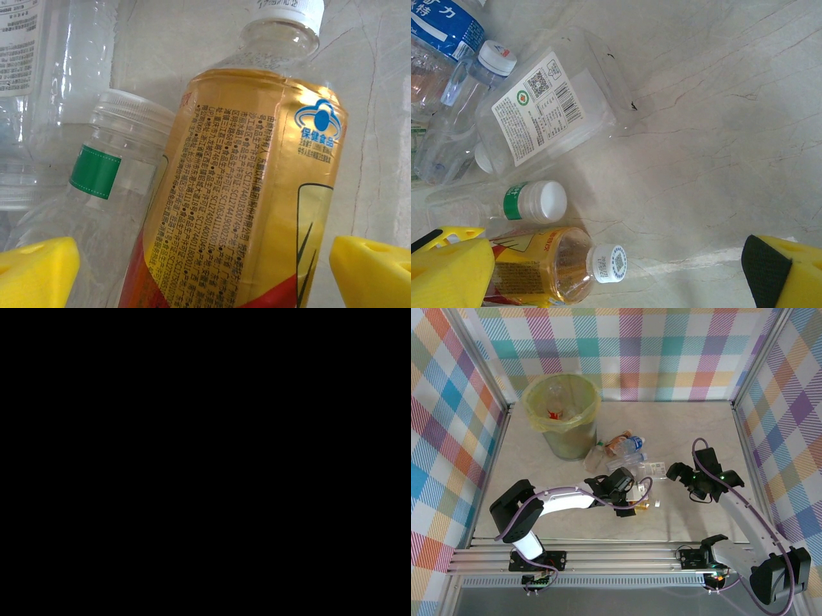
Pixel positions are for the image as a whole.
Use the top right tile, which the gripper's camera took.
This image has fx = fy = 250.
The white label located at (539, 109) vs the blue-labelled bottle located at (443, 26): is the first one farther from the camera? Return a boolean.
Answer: False
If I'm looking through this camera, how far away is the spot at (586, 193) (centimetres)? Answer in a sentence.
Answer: Measured from the camera, the spot at (586, 193) is 25.3 centimetres away.
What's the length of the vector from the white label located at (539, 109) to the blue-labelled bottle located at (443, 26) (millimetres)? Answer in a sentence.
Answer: Between the white label located at (539, 109) and the blue-labelled bottle located at (443, 26), the distance is 135 millimetres.
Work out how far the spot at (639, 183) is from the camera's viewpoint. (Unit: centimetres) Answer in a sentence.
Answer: The distance between the lens and the spot at (639, 183) is 22.7 centimetres.
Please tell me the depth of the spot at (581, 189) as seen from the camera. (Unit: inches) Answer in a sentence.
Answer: The spot at (581, 189) is at a depth of 10.1 inches.
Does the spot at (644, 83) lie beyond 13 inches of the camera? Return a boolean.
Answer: False
